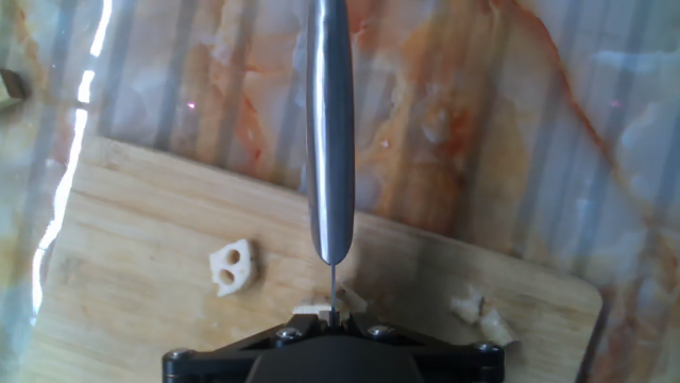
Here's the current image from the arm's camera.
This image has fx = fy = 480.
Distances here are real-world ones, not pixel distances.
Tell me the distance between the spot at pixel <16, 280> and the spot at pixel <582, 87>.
~39 centimeters
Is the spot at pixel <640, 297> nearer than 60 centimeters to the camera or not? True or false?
true
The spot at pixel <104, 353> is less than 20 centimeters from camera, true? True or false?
false
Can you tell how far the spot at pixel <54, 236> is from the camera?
~32 centimeters
